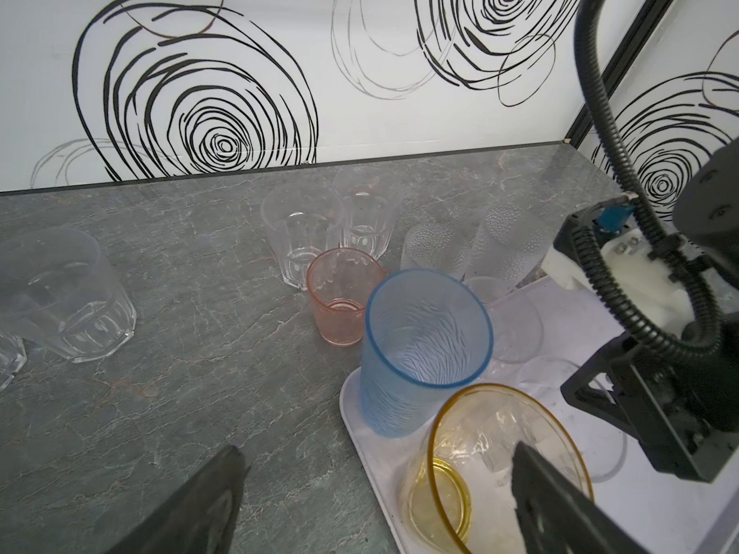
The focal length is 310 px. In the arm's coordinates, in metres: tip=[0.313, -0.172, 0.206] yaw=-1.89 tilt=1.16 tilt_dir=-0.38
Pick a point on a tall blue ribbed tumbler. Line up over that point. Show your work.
Tall blue ribbed tumbler: pixel (447, 335)
Going straight down, the gripper lands at: (339, 521)
Error right in the image ≈ 0.071 m
Error up in the image ≈ 0.104 m
Image right, in the arm's axes = (cos(yaw), sin(yaw)) = (cos(-1.89), sin(-1.89)) = (-0.314, -0.949)
Image up, in the arm's axes = (-sin(yaw), cos(yaw)) = (0.949, -0.314)
Move = error right · image right + error up · image up = 0.071 · (-0.314, -0.949) + 0.104 · (0.949, -0.314) = (0.076, -0.100) m
Goal = tip + move = (0.313, -0.172) + (0.076, -0.100) = (0.389, -0.272) m
Distance to move = √(0.076² + (-0.100)²) = 0.126 m
Lined up before moving (within 0.02 m)? 0.126 ≥ 0.02, so no
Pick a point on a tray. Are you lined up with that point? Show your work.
Tray: pixel (678, 516)
Going straight down, the gripper lands at: (339, 521)
Error right in the image ≈ 0.306 m
Error up in the image ≈ 0.004 m
Image right, in the arm's axes = (cos(yaw), sin(yaw)) = (cos(-1.89), sin(-1.89)) = (-0.314, -0.949)
Image up, in the arm's axes = (-sin(yaw), cos(yaw)) = (0.949, -0.314)
Move = error right · image right + error up · image up = 0.306 · (-0.314, -0.949) + 0.004 · (0.949, -0.314) = (-0.092, -0.292) m
Goal = tip + move = (0.313, -0.172) + (-0.092, -0.292) = (0.221, -0.464) m
Distance to move = √((-0.092)² + (-0.292)²) = 0.306 m
Lined up (within 0.02 m)? 0.306 ≥ 0.02, so no
